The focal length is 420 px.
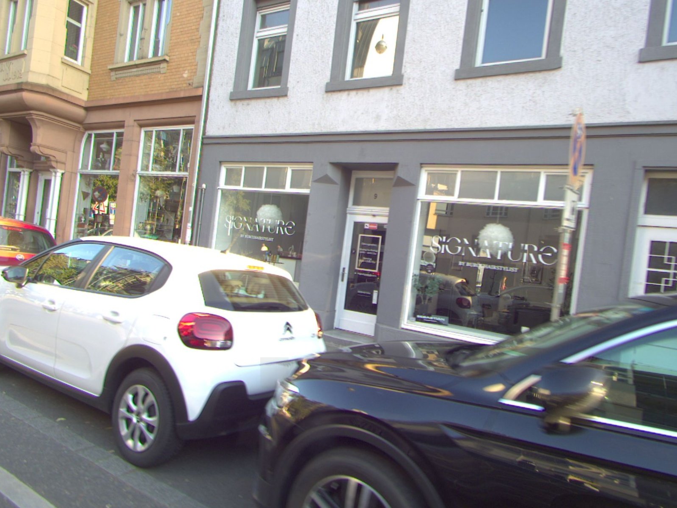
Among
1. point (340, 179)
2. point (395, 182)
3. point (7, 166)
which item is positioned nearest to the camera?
point (395, 182)

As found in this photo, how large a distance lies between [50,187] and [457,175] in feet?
39.5

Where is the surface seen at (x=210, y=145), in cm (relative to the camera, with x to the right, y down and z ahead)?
(-269, -219, 897)

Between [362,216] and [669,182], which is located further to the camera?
[362,216]

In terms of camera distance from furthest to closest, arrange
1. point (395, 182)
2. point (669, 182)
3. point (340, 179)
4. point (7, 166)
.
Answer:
point (7, 166) → point (340, 179) → point (395, 182) → point (669, 182)

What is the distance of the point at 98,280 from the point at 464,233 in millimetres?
9589

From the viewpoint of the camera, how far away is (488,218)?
10.7 meters

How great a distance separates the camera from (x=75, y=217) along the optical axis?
11.8 meters

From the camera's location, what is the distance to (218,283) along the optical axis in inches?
127

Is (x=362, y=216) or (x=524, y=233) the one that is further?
(x=524, y=233)

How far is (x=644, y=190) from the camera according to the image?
16.9 ft

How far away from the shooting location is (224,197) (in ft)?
29.7

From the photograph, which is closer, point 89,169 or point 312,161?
point 312,161

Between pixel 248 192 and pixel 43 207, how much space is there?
26.1 feet

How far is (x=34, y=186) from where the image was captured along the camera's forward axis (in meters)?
12.4

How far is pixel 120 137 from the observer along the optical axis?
11207mm

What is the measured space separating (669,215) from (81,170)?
512 inches

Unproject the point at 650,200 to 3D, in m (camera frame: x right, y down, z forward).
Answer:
(3.97, -0.65, 5.17)

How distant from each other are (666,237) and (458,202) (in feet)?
8.63

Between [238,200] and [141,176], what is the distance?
263 centimetres

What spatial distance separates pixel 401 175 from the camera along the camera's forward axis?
6.69 metres

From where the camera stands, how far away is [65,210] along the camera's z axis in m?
11.5

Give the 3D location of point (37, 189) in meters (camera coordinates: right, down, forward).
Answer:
(-8.63, -1.76, 12.38)
